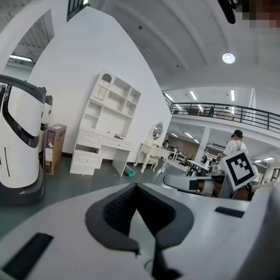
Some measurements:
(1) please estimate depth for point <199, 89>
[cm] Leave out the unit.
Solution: 398.7
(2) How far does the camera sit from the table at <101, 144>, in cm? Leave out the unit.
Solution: 134.6
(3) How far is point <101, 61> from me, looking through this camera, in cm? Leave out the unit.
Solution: 142.4
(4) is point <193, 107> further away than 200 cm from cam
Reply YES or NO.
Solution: YES
